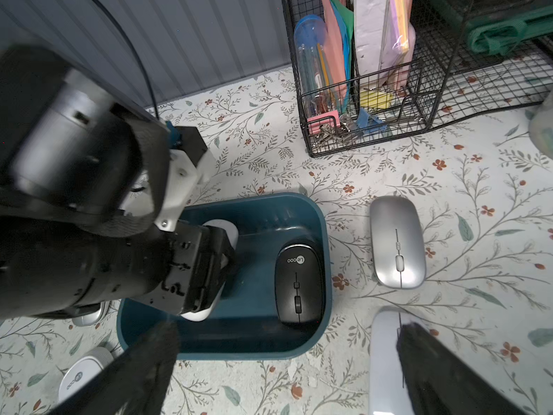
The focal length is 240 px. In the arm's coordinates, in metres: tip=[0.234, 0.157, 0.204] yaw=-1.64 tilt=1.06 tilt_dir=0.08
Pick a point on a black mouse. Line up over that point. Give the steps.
Black mouse: at (298, 273)
Where the gripper would land: (337, 354)
Gap right in the image: about -0.033 m
Gap up in the image: about 0.074 m
Image right, in the arm's axes = (cos(yaw), sin(yaw)) = (cos(-1.64), sin(-1.64)) = (-0.069, -0.998)
Image up, in the arm's axes = (-sin(yaw), cos(yaw)) = (0.998, -0.069)
Move = gap right * image right + gap up * image up = -0.033 * (-0.069, -0.998) + 0.074 * (0.998, -0.069) = (0.076, 0.028) m
Goal = tip + move = (0.234, 0.157) + (0.076, 0.028) = (0.310, 0.185) m
Distance to move = sqrt(0.076^2 + 0.028^2) = 0.081 m
Lined up to begin with (within 0.02 m)? 0.081 >= 0.02, so no
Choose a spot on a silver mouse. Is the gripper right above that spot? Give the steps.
Silver mouse: at (397, 238)
Where the gripper would land: (337, 354)
Gap right in the image: about 0.082 m
Gap up in the image: about 0.106 m
Image right, in the arm's axes = (cos(yaw), sin(yaw)) = (cos(-1.64), sin(-1.64)) = (-0.069, -0.998)
Image up, in the arm's axes = (-sin(yaw), cos(yaw)) = (0.998, -0.069)
Move = gap right * image right + gap up * image up = 0.082 * (-0.069, -0.998) + 0.106 * (0.998, -0.069) = (0.100, -0.089) m
Goal = tip + move = (0.234, 0.157) + (0.100, -0.089) = (0.334, 0.068) m
Distance to move = sqrt(0.100^2 + (-0.089)^2) = 0.134 m
Lined up (within 0.02 m)? 0.134 >= 0.02, so no
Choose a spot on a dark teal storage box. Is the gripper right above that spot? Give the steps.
Dark teal storage box: at (242, 332)
Where the gripper would land: (337, 354)
Gap right in the image: about -0.111 m
Gap up in the image: about 0.022 m
Image right, in the arm's axes = (cos(yaw), sin(yaw)) = (cos(-1.64), sin(-1.64)) = (-0.069, -0.998)
Image up, in the arm's axes = (-sin(yaw), cos(yaw)) = (0.998, -0.069)
Move = gap right * image right + gap up * image up = -0.111 * (-0.069, -0.998) + 0.022 * (0.998, -0.069) = (0.030, 0.109) m
Goal = tip + move = (0.234, 0.157) + (0.030, 0.109) = (0.264, 0.266) m
Distance to move = sqrt(0.030^2 + 0.109^2) = 0.113 m
Lined up (within 0.02 m)? 0.113 >= 0.02, so no
